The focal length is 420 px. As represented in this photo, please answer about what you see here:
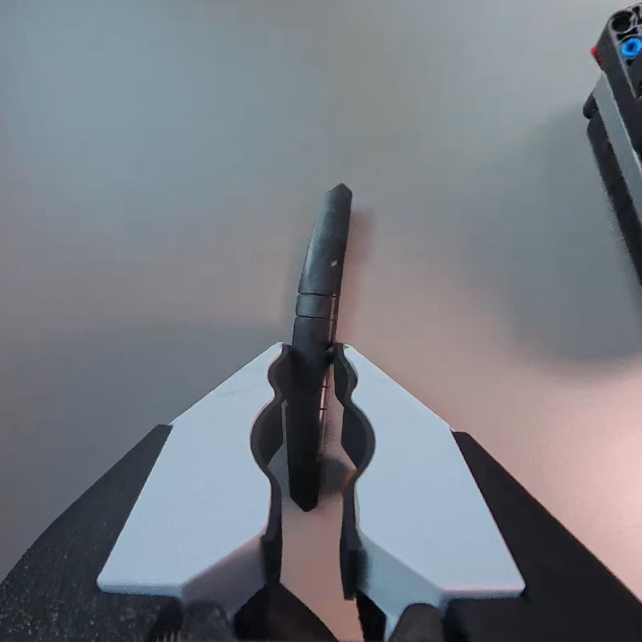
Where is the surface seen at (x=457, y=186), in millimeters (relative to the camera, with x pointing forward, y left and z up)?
(158, -48, 45)

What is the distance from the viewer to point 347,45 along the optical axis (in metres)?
0.17

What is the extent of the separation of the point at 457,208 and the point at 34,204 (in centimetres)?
15.8

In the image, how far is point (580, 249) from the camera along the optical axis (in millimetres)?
153

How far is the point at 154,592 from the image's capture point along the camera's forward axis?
0.06 m

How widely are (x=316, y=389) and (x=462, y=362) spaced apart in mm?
54

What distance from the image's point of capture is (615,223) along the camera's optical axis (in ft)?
0.51

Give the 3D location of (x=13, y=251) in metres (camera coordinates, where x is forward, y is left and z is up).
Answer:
(0.166, 0.119, 0.025)

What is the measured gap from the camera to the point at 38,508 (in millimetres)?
156

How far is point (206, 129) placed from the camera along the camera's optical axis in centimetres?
16.6

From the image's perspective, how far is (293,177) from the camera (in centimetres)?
16.2

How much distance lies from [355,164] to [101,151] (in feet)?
0.31

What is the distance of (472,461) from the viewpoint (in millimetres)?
83

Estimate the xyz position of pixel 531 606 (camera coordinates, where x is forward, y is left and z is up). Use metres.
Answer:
(0.055, -0.031, -0.042)

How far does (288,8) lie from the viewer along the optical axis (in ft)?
0.55
